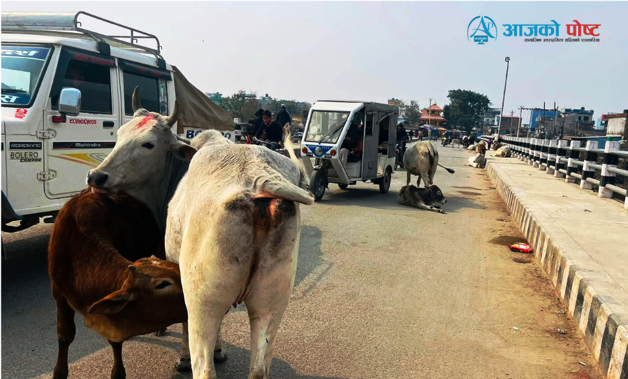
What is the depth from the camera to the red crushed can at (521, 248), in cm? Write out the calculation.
Edge pixels: (508, 245), (532, 249)
Real span across the line of sight ≈ 33.1 cm
Apparent span = sqrt((532 - 508)^2 + (249 - 245)^2) = 24 px
Focal length ≈ 460 px
Distance = focal length * real span / apparent span = 460 * 33.1 / 24 = 634.4 cm
